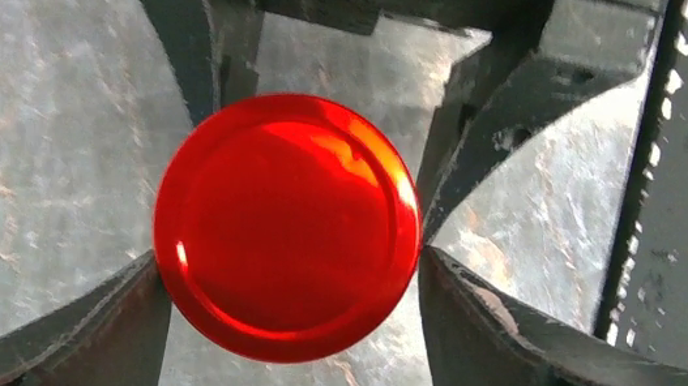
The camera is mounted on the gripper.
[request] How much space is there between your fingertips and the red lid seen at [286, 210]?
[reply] It's 2.5 centimetres.
